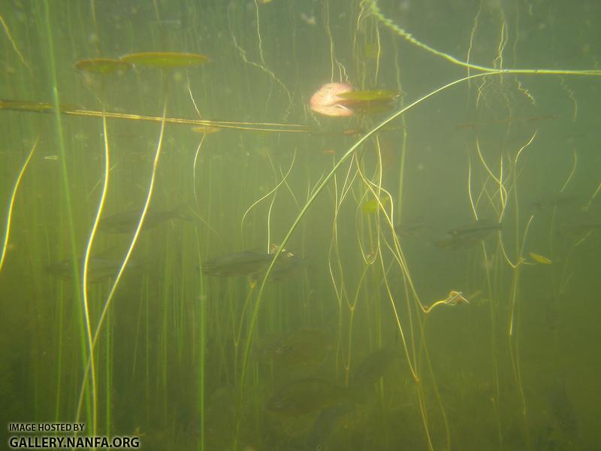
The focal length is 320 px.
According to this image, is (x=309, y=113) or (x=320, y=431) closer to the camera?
(x=320, y=431)

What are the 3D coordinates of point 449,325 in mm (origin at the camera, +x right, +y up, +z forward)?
(7519, -5019, 16266)

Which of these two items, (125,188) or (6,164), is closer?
(125,188)

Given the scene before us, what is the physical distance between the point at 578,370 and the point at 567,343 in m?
3.70

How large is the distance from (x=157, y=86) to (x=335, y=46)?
6.09 meters

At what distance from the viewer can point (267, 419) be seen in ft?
21.9

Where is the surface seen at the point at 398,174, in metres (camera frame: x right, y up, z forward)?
(12.20, 6.41, 40.16)

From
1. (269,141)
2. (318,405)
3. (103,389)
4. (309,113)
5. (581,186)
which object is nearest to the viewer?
(318,405)

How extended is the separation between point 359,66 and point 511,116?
42.4ft

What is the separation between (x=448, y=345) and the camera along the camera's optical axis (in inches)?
523

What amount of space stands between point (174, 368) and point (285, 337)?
17.3 ft

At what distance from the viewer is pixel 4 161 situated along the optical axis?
71.1 feet

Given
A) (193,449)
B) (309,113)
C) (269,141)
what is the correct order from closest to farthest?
(193,449) < (309,113) < (269,141)

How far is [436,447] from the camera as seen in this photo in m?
6.07

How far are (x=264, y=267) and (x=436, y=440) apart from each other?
4.99 meters

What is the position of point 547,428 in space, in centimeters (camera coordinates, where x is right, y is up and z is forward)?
(516, -425, 674)

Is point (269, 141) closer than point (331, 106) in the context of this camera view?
No

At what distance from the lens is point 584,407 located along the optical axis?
823cm

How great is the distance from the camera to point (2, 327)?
878 centimetres

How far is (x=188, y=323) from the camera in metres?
7.96

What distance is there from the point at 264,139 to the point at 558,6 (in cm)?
1309

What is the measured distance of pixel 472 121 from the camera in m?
18.5

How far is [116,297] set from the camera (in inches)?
373
